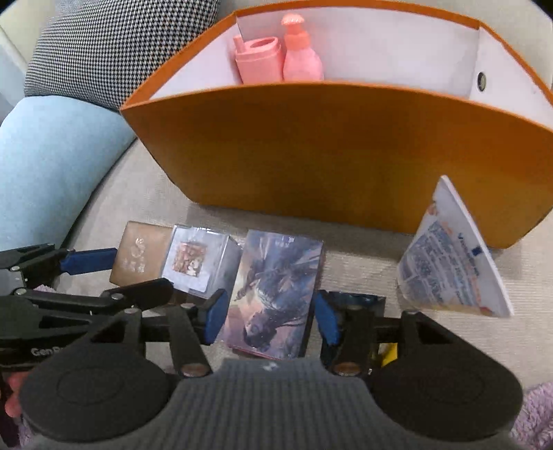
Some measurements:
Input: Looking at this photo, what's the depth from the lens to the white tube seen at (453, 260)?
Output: About 8.7 centimetres
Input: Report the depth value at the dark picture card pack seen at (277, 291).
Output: About 16.8 centimetres
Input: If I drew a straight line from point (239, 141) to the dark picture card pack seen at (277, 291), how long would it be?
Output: About 9.8 centimetres
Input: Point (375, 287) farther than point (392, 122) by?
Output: About 7.7 centimetres
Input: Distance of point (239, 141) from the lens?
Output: About 13.0 centimetres
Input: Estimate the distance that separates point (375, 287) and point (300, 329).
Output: About 5.9 centimetres
